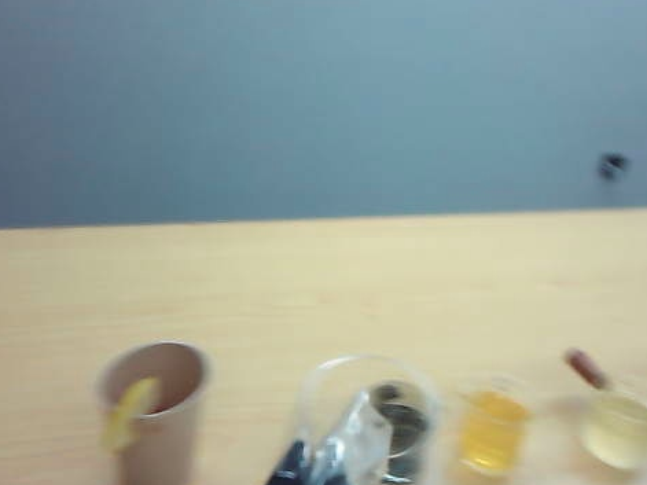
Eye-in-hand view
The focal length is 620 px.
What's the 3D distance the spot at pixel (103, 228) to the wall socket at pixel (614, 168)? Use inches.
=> Roughly 80.3 inches in a straight line.
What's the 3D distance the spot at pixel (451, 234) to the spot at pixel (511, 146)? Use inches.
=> Roughly 54.1 inches in a straight line.
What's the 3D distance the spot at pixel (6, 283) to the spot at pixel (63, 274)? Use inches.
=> Roughly 2.2 inches in a straight line.
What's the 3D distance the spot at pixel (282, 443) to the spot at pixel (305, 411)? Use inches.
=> Roughly 1.5 inches in a straight line.
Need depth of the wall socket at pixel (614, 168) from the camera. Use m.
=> The wall socket at pixel (614, 168) sits about 2.287 meters away.
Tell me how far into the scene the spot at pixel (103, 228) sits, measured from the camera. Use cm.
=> Around 80.4 centimeters.
